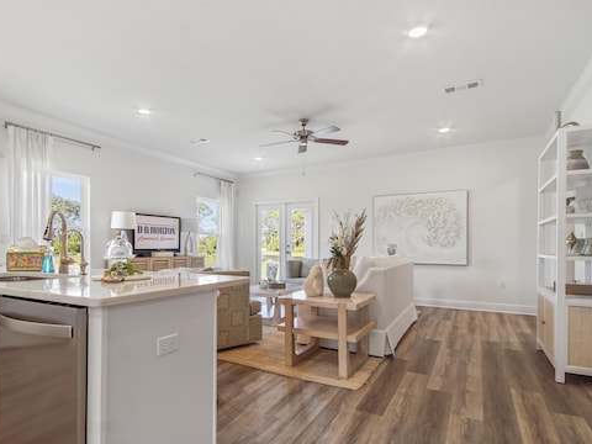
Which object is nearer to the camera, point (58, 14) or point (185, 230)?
point (58, 14)

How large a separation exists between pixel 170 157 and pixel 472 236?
535 cm

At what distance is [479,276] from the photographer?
6221 mm

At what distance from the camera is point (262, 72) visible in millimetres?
3390

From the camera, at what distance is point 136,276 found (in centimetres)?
186

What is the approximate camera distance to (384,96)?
13.4 ft

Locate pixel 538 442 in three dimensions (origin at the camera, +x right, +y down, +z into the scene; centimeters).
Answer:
(133, 122, 218)

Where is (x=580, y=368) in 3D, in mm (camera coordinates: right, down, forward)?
(2193, 1138, 3096)

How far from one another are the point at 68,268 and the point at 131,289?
1048 mm

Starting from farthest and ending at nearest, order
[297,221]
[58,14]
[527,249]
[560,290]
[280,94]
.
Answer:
[297,221]
[527,249]
[280,94]
[560,290]
[58,14]

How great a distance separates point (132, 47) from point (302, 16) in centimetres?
141

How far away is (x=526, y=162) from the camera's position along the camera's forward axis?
5982 mm

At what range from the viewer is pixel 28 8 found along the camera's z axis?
2.31m

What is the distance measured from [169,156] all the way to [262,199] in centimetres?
243

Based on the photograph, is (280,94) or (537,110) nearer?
(280,94)

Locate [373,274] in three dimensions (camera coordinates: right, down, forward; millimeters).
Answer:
(762, 529, 3802)

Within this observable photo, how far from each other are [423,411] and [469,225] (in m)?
4.46

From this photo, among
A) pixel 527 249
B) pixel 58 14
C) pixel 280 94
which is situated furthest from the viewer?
pixel 527 249

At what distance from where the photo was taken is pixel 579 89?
154 inches

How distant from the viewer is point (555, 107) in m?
4.64

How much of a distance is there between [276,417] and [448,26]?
2977 mm

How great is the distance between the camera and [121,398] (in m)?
1.28

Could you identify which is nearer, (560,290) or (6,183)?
(560,290)
